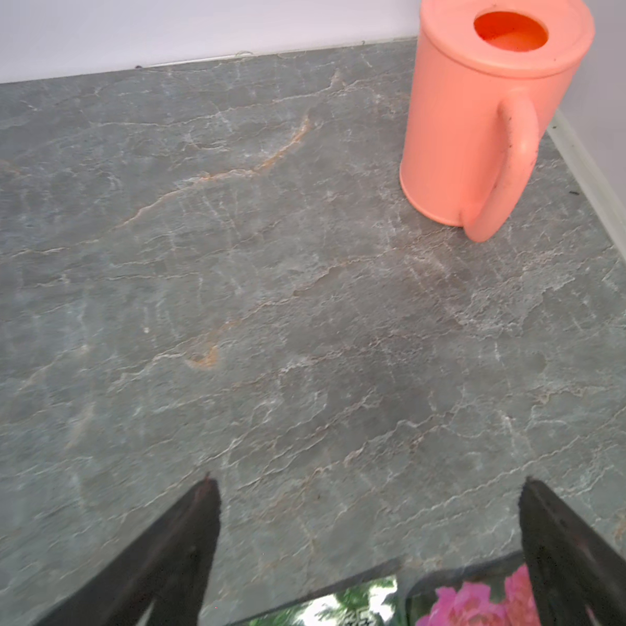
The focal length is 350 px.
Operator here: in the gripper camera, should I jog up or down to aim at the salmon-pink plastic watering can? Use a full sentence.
In my own camera frame, to point at the salmon-pink plastic watering can I have to go up.
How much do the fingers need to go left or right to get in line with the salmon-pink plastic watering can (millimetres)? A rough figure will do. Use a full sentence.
To be in line with the salmon-pink plastic watering can, the fingertips should slide 66 mm right.
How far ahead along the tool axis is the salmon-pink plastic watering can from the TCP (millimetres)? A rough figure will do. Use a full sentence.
Only counting the approach direction, the salmon-pink plastic watering can is forward of the fingertip plane by 149 mm.
